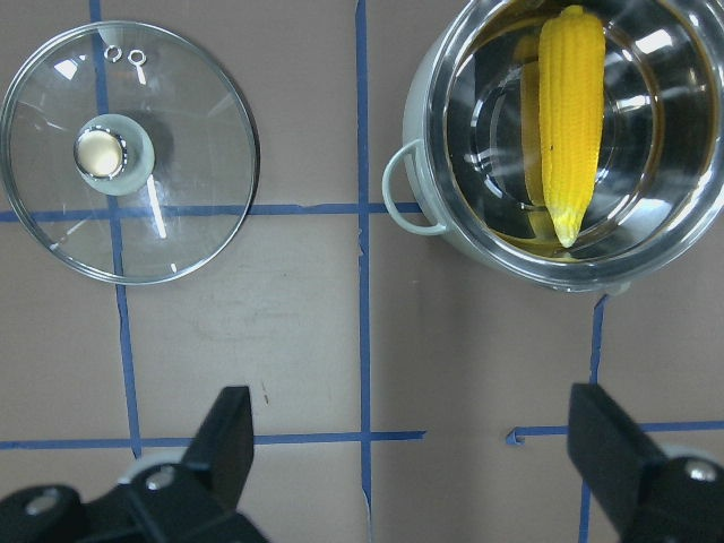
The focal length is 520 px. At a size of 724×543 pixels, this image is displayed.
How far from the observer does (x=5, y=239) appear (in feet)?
1.63

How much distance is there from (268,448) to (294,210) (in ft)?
0.79

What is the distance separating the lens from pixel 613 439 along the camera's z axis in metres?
0.12

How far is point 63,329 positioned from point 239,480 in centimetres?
46.6

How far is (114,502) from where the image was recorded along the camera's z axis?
99mm

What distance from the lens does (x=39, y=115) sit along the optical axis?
19.13 inches

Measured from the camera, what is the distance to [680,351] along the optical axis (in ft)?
1.75

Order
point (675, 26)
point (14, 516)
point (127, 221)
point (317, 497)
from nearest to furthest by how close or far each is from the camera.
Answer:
point (14, 516), point (675, 26), point (127, 221), point (317, 497)

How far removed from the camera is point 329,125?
49.6 cm

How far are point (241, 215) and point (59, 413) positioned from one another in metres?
0.27

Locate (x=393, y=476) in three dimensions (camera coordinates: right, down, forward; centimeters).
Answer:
(2.7, 21.1, 53.6)

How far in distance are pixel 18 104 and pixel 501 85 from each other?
0.44 meters

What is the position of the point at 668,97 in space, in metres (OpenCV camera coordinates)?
(0.240, -0.138, 0.415)

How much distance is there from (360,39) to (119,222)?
0.29 meters

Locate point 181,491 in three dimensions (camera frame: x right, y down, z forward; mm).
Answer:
(-34, 40, 95)

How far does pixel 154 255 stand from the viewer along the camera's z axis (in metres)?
0.50

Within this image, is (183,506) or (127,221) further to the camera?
(127,221)

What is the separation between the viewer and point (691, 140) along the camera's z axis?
405mm

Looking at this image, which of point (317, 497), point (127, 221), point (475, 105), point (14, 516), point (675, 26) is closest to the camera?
point (14, 516)

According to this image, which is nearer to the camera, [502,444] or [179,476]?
[179,476]

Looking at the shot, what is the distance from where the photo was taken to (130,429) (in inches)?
20.57

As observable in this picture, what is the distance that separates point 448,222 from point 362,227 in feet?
0.45
